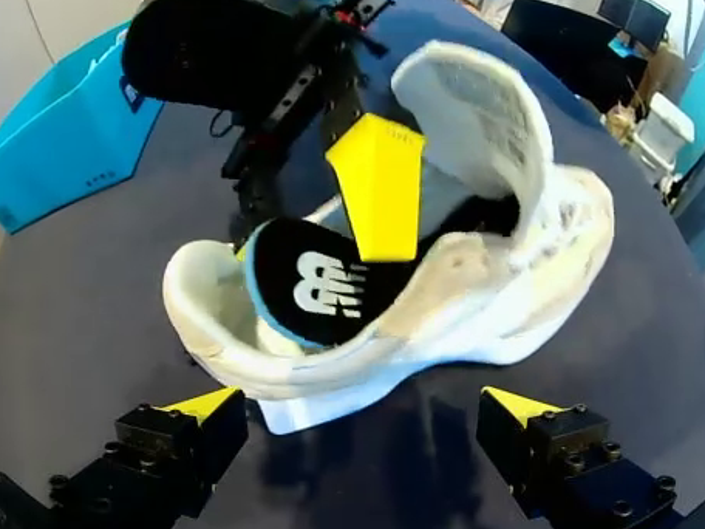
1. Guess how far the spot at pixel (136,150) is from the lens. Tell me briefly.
33.2 cm, roughly.
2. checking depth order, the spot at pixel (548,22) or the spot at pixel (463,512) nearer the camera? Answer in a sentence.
The closer one is the spot at pixel (463,512).
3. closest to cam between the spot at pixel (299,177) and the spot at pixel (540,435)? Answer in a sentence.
The spot at pixel (540,435) is closer to the camera.
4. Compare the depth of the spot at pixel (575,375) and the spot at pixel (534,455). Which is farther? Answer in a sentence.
The more distant is the spot at pixel (575,375).
